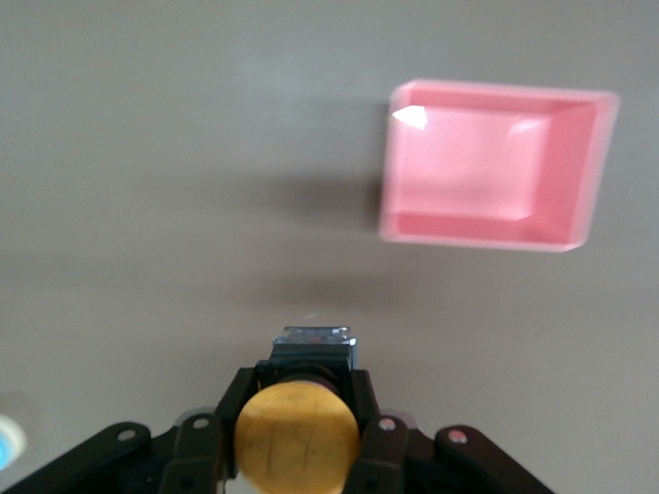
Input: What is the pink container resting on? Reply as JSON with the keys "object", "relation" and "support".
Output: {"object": "pink container", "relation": "on", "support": "grey surface"}
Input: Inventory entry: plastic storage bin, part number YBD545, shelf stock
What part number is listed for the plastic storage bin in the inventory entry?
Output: The part number listed is YBD545.
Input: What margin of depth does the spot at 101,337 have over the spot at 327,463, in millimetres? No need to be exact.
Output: It's 270 millimetres deeper.
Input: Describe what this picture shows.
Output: A black gripper with a round yellow part reaches in from the bottom over a plain grey surface, with an open pink rectangular container at the upper right and part of a white and blue object at the left edge.
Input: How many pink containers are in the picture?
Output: Just one.
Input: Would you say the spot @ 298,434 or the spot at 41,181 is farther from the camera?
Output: The spot at 41,181 is further away.
